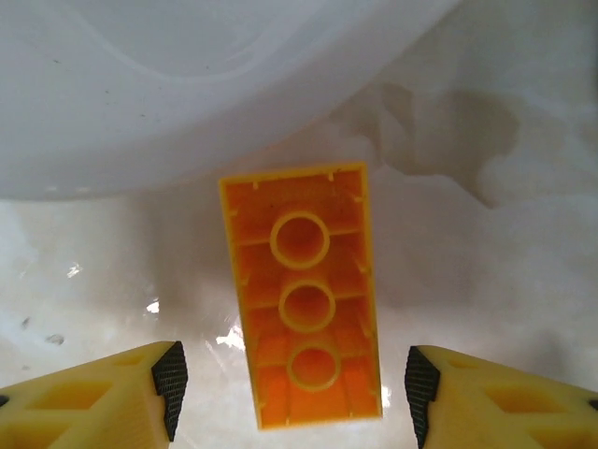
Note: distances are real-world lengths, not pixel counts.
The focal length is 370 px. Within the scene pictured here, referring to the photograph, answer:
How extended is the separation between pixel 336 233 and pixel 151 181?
0.173 ft

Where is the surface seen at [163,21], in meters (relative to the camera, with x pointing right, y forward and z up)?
(-0.032, 0.091, 0.051)

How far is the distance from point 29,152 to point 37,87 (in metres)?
0.017

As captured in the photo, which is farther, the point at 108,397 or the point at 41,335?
the point at 41,335

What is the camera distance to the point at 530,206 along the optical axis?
103 mm

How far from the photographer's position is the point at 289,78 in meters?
0.094

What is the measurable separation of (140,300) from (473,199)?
3.94 inches

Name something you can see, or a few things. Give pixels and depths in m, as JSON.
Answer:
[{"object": "counter", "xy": [523, 281], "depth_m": 0.108}]

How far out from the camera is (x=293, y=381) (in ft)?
0.293

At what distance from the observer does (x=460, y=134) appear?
0.098 meters

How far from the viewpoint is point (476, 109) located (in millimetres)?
97

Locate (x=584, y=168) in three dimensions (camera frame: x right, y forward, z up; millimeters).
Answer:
(81, 101, 16)

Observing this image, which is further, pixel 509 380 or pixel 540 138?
pixel 540 138

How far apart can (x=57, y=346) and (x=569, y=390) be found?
0.131m

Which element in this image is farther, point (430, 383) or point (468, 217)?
point (468, 217)

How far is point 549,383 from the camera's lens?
0.228 feet

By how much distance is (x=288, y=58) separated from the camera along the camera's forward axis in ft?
0.302

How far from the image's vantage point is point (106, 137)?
0.097 metres
